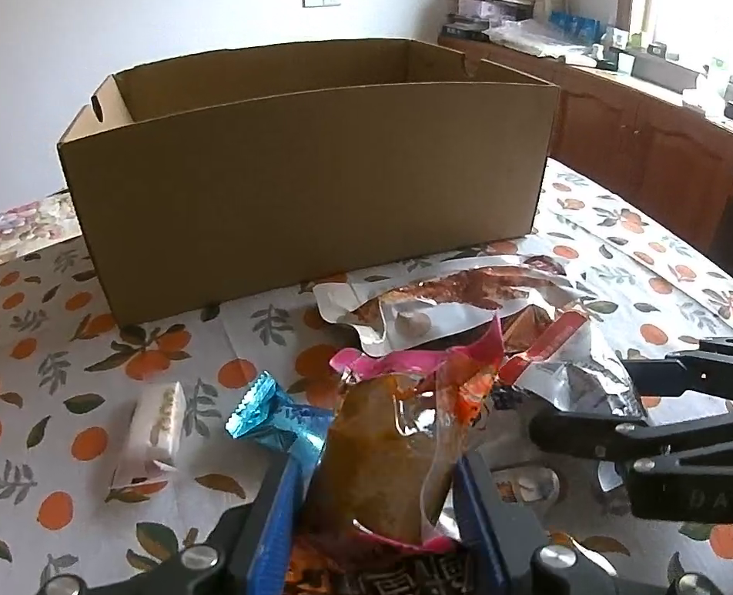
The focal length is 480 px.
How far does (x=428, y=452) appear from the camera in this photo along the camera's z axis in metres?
0.107

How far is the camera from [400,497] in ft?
0.328

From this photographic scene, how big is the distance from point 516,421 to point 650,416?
0.090 m

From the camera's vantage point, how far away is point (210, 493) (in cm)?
17.9

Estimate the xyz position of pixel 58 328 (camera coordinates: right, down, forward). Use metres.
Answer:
(-0.204, 0.015, 0.264)

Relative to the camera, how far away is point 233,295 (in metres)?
0.283

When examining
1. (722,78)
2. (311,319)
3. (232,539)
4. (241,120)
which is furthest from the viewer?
(722,78)

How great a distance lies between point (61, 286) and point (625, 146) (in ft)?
5.114

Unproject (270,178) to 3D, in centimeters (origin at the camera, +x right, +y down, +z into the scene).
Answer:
(-5.1, -6.4, 24.6)

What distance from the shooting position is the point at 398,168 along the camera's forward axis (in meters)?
0.274

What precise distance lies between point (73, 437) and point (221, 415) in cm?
8.1

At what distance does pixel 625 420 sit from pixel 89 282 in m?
0.340

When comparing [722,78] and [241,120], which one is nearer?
[241,120]

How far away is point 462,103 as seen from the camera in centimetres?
26.1

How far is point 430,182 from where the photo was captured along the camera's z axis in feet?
0.950

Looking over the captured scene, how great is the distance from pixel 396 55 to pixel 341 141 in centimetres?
26.3

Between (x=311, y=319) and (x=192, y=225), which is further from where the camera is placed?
(x=311, y=319)

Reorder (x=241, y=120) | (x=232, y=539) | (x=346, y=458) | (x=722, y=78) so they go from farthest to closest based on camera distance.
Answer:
(x=722, y=78) > (x=241, y=120) > (x=346, y=458) > (x=232, y=539)

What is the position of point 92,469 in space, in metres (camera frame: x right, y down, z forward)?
(-0.129, 0.077, 0.184)

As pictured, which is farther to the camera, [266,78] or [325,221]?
[266,78]

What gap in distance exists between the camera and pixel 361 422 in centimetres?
11.1

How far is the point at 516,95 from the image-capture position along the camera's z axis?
0.270m

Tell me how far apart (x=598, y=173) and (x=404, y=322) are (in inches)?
60.20
